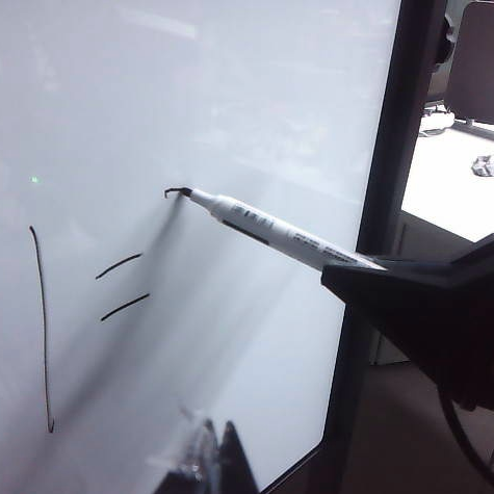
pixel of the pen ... (274, 230)
